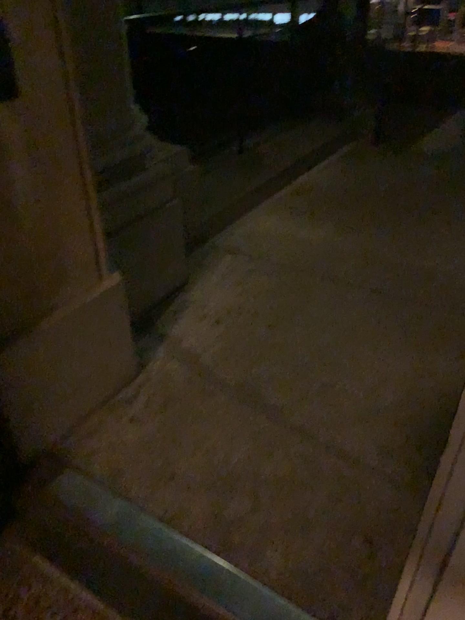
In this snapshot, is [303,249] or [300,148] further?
[300,148]

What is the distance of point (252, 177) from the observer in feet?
12.4

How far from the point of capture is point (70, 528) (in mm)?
1541

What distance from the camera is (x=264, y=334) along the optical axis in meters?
2.38

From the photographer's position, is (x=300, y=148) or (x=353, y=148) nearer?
(x=300, y=148)

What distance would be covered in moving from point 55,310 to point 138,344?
69cm

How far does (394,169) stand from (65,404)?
347cm

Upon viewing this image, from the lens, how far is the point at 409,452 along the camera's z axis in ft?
5.83

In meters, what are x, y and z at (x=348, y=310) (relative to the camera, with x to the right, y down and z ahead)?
(0.58, 0.03, 2.54)

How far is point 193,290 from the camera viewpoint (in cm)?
270

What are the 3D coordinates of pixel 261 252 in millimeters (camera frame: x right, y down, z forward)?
(178, -304, 3051)

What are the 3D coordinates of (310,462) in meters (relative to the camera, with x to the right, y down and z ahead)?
(0.27, 0.54, 1.76)

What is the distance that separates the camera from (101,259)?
1.82 meters

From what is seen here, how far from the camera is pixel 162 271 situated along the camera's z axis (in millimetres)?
2553

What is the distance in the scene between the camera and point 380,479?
1690 mm

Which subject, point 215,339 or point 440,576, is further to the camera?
point 215,339

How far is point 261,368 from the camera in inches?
86.3

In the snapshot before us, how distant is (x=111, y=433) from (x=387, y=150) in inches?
153

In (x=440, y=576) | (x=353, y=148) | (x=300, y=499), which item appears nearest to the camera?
(x=440, y=576)

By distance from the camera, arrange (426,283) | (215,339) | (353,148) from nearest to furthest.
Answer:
1. (215,339)
2. (426,283)
3. (353,148)

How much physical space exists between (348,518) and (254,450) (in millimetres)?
390

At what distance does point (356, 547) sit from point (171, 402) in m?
0.86

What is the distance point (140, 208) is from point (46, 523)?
4.39ft
